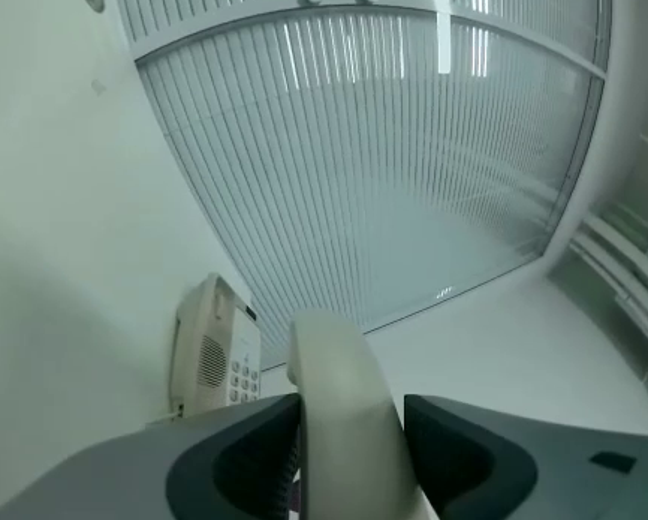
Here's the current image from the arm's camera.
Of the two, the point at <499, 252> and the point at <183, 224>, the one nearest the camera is the point at <183, 224>.
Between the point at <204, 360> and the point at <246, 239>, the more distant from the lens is the point at <246, 239>.
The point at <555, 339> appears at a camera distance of 84.3 cm.
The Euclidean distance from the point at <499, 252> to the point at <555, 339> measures 66.0 cm.
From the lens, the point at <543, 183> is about 74.2 cm away.
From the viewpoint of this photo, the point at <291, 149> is 49.5 cm away.
